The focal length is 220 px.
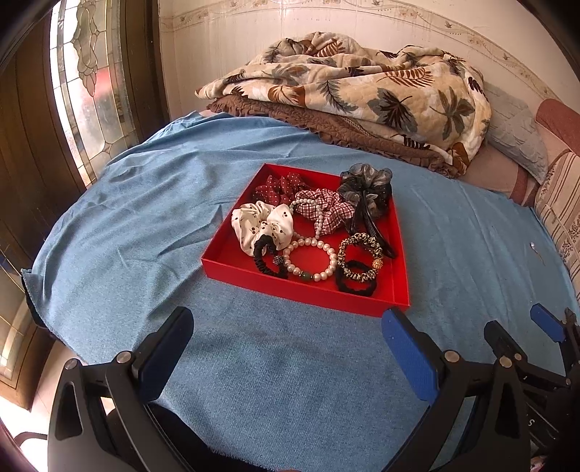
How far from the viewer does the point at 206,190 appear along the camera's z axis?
38.2cm

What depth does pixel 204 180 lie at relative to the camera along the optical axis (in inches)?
15.65

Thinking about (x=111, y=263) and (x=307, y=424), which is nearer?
(x=307, y=424)

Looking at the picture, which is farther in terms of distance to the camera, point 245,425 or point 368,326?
point 368,326

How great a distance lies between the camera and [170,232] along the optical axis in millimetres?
302

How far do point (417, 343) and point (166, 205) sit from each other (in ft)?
1.307

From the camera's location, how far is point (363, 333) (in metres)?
0.220

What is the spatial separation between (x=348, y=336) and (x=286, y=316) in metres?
0.070

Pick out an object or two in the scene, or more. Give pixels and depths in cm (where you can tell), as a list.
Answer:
- red tray (301, 287): 22.3 cm
- leopard band (357, 258)
- white scrunchie (265, 225): 27.1 cm
- checked scrunchie (326, 212): 31.0 cm
- pearl bracelet (310, 260)

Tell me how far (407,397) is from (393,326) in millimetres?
152

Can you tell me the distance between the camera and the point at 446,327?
0.219 m

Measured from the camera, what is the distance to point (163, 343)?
75 millimetres

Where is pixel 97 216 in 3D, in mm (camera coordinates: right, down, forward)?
(-378, -52, 319)

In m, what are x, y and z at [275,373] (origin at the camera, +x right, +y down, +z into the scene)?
(-0.012, 0.124, 0.186)

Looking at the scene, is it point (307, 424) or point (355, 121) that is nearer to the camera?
point (307, 424)

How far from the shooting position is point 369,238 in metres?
0.264

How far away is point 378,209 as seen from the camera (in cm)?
33.1

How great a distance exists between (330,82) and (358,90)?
0.279 ft
